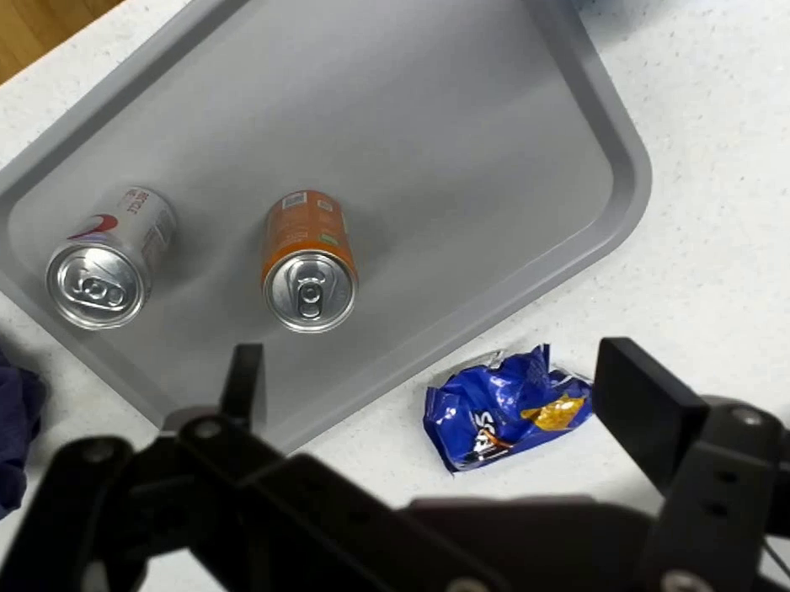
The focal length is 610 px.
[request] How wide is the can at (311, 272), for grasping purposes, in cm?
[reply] 5.0 centimeters.
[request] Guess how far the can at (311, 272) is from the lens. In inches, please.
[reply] 13.7 inches.
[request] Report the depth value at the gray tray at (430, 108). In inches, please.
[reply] 16.1 inches.
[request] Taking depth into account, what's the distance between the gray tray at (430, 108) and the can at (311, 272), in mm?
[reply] 150 millimeters.
